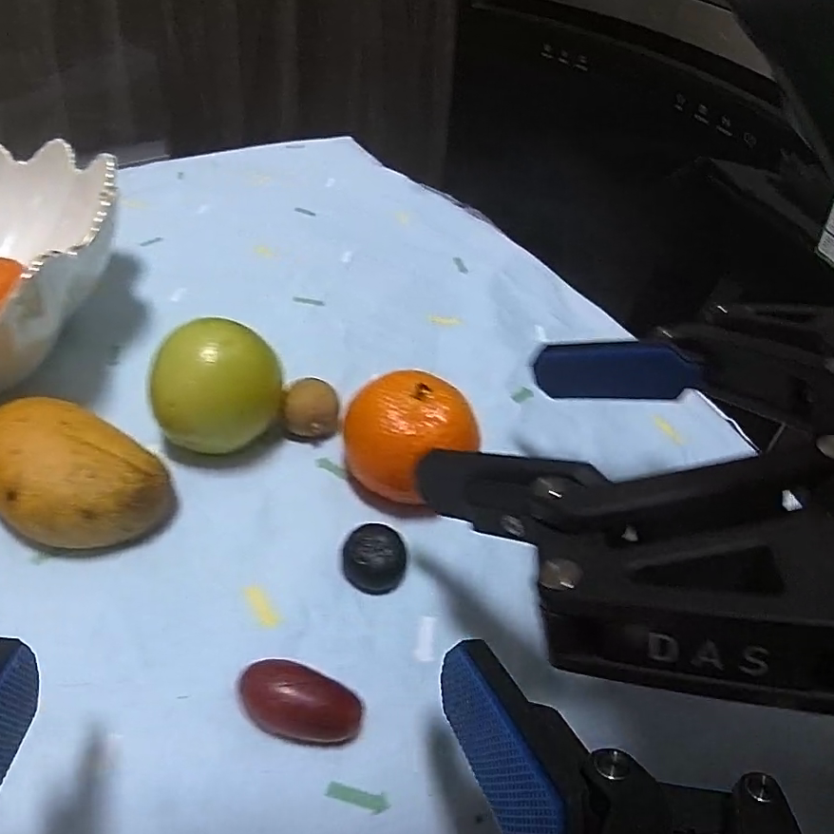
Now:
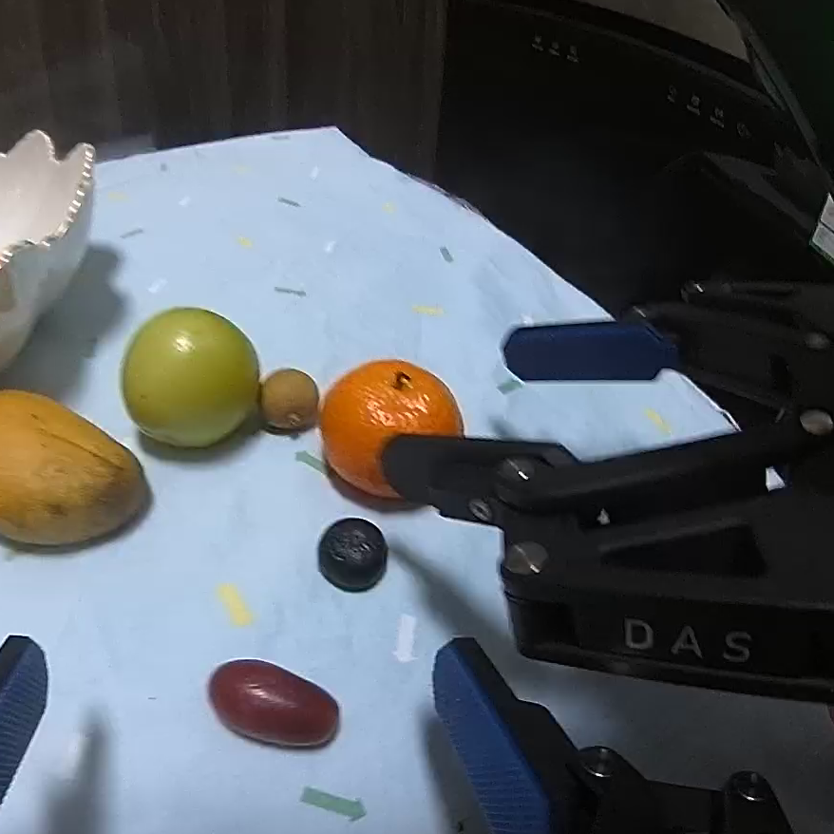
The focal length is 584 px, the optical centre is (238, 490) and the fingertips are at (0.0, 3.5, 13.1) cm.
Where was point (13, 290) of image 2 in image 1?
[42, 298]
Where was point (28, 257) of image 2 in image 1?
[56, 266]
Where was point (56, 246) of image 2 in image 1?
[82, 255]
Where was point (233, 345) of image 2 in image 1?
[258, 355]
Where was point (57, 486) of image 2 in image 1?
[88, 492]
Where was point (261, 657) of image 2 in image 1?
[288, 657]
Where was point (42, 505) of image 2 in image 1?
[72, 510]
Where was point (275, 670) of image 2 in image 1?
[302, 669]
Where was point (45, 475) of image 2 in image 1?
[75, 480]
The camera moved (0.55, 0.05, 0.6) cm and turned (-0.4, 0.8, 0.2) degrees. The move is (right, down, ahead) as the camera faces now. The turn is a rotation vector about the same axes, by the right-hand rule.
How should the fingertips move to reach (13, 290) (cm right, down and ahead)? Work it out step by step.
Match in image 1: (42, 298)
Lens distortion: too large to triangulate
Depth: about 18.6 cm
Right of the camera: about -7.9 cm
Down from the camera: about -7.0 cm
Offset = (right, down, depth) - fingertips = (-7.9, -7.0, 18.6) - (0.0, 3.5, 13.1) = (-7.9, -10.5, 5.5) cm
Between the fingers? no
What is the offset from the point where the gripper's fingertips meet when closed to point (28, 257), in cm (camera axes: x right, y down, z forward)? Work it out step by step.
Match in image 1: (56, 266)
Lens distortion: too large to triangulate
Depth: about 18.2 cm
Right of the camera: about -7.3 cm
Down from the camera: about -8.1 cm
Offset = (right, down, depth) - fingertips = (-7.3, -8.1, 18.2) - (0.0, 3.5, 13.1) = (-7.3, -11.6, 5.1) cm
Between the fingers? no
